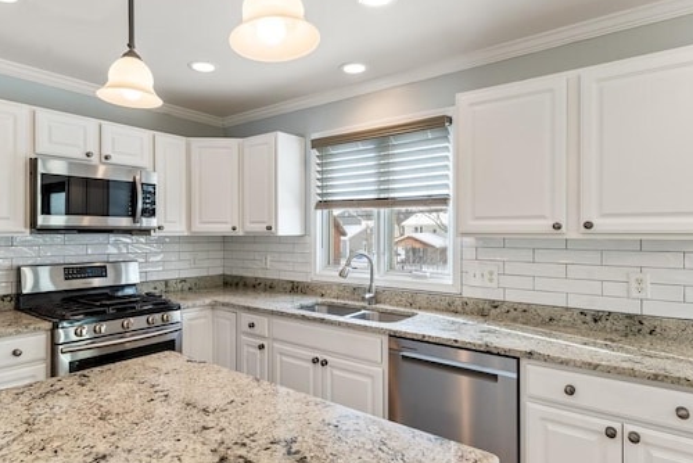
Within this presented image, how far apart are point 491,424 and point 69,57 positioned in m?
3.04

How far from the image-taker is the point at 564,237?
2135mm

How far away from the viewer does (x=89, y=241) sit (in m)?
3.01

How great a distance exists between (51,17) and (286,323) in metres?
2.07

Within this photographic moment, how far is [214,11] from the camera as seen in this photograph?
6.83 feet

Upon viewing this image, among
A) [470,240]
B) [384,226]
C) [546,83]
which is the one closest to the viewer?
[546,83]

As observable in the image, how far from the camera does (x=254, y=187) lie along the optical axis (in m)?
3.36

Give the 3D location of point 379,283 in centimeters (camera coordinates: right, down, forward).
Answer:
(22, 36, 309)

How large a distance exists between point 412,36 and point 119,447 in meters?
2.29

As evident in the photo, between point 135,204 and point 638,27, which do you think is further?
point 135,204

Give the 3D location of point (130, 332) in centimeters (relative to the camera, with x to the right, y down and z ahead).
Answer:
(-130, 61, 255)

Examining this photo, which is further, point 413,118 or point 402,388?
point 413,118

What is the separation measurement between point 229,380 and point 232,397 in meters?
0.14

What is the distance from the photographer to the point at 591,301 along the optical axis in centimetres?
234

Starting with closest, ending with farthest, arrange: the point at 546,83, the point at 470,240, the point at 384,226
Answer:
1. the point at 546,83
2. the point at 470,240
3. the point at 384,226

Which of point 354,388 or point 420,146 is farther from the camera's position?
point 420,146

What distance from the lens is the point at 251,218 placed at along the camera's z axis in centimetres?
337

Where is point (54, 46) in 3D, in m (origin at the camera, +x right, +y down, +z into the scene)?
(-1.66, -1.05, 2.37)

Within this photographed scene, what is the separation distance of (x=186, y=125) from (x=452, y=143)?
2.30 m

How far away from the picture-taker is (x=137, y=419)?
1.08m

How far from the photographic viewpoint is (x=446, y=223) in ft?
9.51

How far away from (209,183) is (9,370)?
182 centimetres

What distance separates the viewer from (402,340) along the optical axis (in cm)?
228
